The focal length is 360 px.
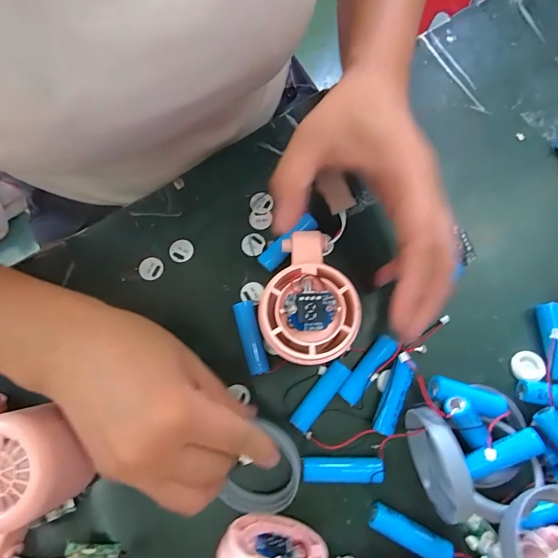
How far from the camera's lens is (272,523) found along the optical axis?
0.215 m

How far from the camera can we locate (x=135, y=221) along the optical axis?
27.0 cm

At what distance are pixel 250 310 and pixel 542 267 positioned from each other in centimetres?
21.5

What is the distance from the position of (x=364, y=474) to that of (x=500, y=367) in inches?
4.61

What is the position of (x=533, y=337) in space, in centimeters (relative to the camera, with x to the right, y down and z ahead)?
(17.4, 4.0, 23.7)

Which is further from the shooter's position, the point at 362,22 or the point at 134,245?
the point at 134,245

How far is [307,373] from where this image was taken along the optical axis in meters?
0.240

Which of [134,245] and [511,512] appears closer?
[511,512]

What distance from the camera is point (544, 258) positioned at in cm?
25.6

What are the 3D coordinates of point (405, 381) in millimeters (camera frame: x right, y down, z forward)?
(81, 66, 226)

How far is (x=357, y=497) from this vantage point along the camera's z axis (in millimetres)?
230

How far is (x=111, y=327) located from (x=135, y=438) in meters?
0.058

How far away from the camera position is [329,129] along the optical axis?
185 mm

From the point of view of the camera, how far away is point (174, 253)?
0.264 m

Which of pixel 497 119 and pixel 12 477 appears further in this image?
pixel 497 119

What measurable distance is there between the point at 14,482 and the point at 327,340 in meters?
0.175

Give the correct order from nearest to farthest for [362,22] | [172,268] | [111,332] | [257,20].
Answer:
[257,20], [111,332], [362,22], [172,268]

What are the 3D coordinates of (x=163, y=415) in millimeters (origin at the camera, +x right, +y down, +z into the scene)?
(-51, 61, 162)

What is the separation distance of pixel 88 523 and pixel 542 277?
0.349 metres

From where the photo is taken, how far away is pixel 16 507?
18.7 centimetres

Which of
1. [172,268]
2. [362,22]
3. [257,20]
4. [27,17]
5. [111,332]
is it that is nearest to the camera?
[27,17]

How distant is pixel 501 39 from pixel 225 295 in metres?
0.309

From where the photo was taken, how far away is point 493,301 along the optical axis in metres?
0.253
